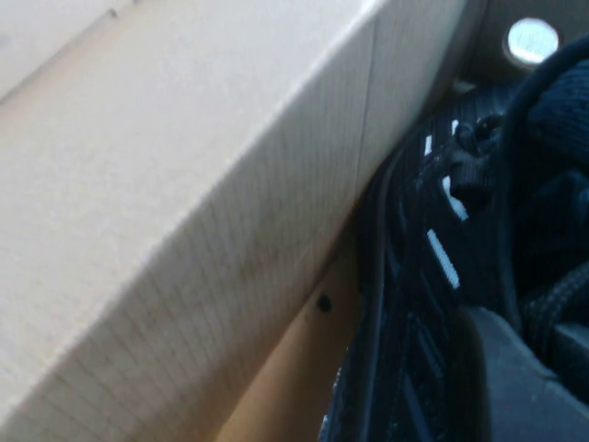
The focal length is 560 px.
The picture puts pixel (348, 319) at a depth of 245 mm.
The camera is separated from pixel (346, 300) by 250 mm.
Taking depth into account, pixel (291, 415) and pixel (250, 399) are 18 mm apart.
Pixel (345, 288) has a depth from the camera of 253 mm.
